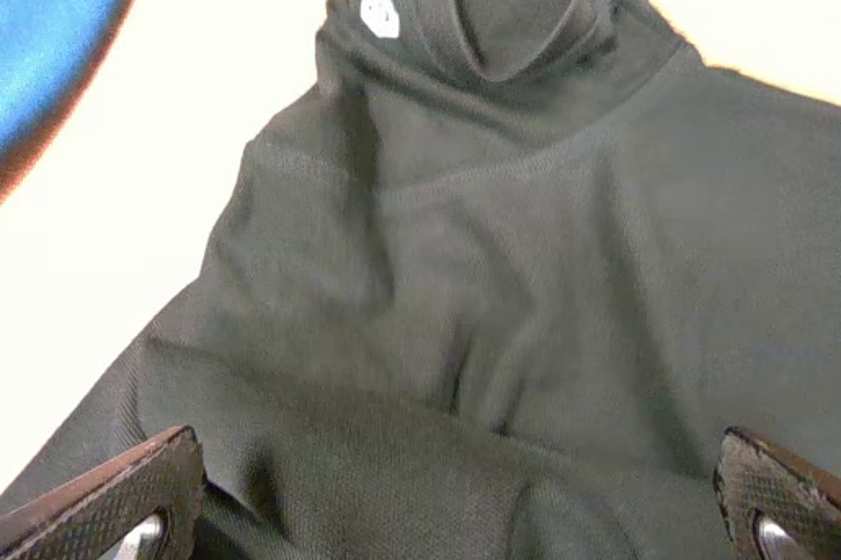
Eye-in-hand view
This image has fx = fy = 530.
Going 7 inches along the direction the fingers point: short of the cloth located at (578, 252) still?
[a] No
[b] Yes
[a]
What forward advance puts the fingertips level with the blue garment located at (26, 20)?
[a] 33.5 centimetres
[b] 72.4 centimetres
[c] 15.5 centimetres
[c]
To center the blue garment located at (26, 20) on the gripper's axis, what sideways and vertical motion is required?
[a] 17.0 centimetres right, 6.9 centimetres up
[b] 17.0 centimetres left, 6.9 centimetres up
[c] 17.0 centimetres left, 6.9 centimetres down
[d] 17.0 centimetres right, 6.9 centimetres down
[b]
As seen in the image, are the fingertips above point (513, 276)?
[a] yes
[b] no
[b]
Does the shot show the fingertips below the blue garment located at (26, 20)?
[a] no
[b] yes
[b]
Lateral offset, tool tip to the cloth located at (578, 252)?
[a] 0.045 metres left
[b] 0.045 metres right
[b]
